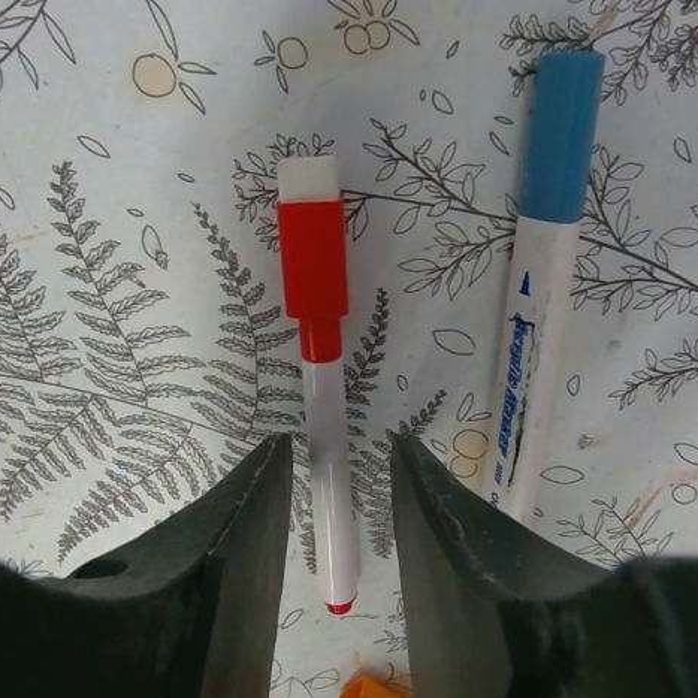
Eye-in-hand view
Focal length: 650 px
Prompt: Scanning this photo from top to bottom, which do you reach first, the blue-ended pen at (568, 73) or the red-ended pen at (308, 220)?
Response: The blue-ended pen.

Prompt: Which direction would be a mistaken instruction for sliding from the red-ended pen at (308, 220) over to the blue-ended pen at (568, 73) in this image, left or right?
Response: Left.

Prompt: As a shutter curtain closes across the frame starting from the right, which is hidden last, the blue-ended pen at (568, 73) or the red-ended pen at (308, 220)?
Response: The red-ended pen.

